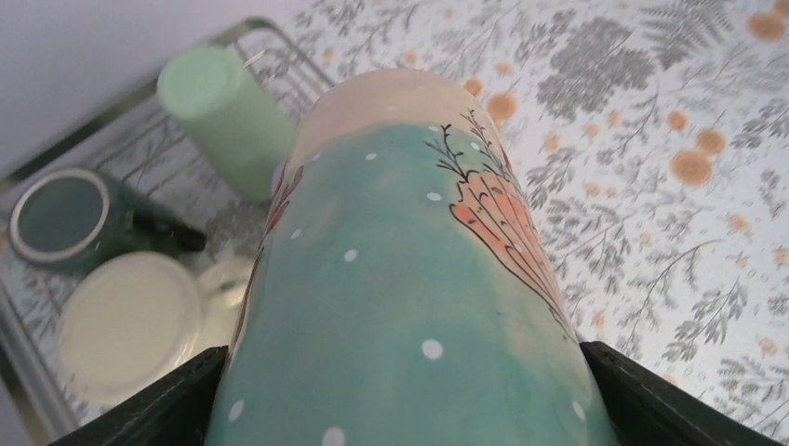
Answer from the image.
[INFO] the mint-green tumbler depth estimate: 279 mm
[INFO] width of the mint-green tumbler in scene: 66 mm
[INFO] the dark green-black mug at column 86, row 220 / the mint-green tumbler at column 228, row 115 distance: 134 mm
